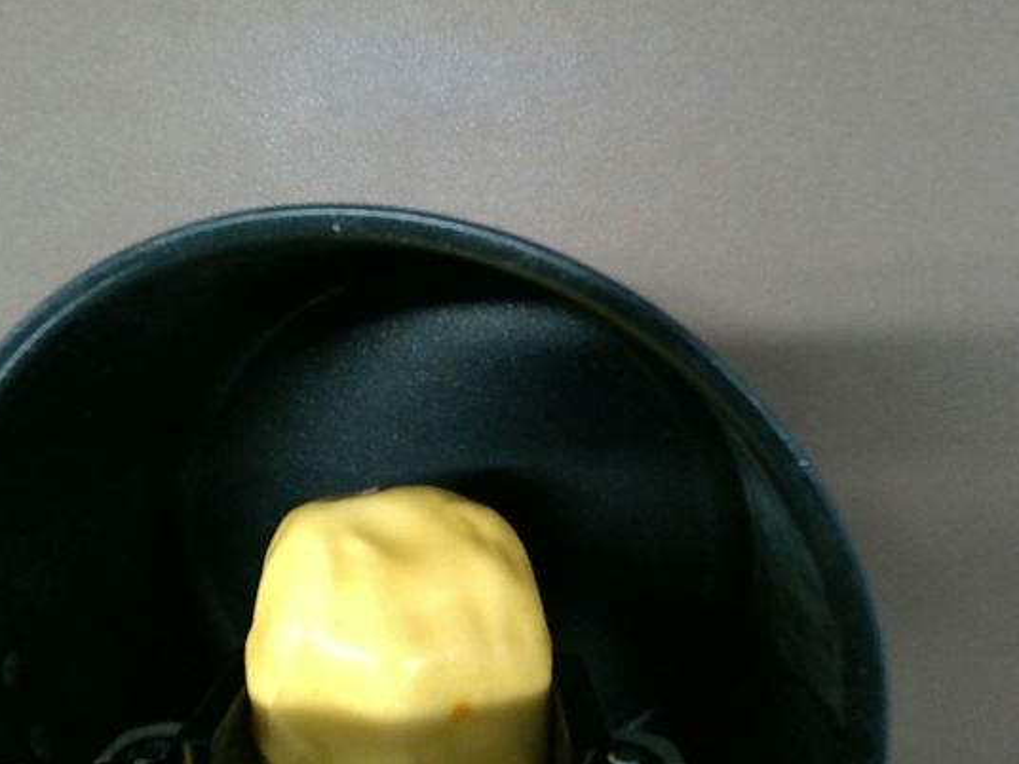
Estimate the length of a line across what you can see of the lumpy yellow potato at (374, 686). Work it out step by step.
Physical size ≈ 5.4 cm
Edges: (248, 696), (551, 673)
Apparent size = sqrt((551 - 248)^2 + (696 - 673)^2) = 304 px
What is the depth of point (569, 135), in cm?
17.8
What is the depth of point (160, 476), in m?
0.197
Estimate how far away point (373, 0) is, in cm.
17.9
